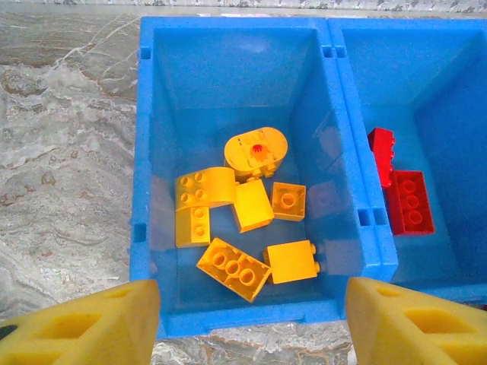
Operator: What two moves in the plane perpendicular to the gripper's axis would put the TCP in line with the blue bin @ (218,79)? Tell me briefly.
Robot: Move 1.3 inches left and 1.5 inches up.
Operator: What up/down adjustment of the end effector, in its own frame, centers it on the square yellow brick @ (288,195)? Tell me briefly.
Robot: The gripper should go 2.5 inches down.
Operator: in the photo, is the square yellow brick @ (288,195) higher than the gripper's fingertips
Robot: Yes.
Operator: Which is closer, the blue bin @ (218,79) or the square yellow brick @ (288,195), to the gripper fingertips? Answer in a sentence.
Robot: Weighing the blue bin @ (218,79) against the square yellow brick @ (288,195), the one closer to the hand is the square yellow brick.
